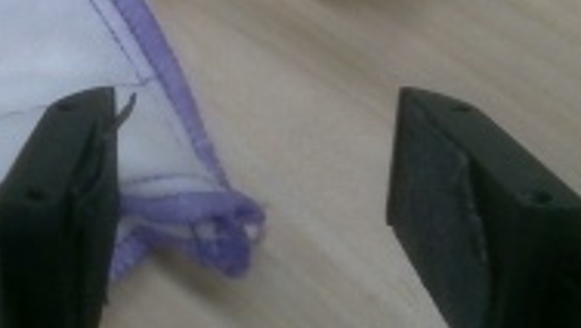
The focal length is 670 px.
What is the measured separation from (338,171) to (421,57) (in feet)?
0.12

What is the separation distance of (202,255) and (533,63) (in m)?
0.10

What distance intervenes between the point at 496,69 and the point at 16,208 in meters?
0.14

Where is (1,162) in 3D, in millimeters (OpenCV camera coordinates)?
(-71, 0, 159)

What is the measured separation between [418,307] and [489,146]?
0.08 m

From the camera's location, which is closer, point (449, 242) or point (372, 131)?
point (449, 242)

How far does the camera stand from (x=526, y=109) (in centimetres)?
17.4

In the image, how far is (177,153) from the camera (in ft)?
0.52

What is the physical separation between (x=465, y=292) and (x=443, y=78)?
0.322 ft

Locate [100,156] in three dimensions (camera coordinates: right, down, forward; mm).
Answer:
(-22, -1, 77)

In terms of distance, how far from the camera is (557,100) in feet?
0.57

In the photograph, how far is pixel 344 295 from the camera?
0.16 metres

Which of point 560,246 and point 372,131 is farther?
point 372,131

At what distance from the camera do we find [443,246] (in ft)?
0.29

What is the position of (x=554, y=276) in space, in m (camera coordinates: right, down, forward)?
(0.027, 0.011, 0.076)

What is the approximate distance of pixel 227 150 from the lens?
16.5cm

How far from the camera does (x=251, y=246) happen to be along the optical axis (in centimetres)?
15.7

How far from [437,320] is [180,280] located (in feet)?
0.19

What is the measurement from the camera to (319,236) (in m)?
0.16

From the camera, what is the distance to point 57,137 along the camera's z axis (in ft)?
0.26

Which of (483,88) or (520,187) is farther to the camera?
(483,88)
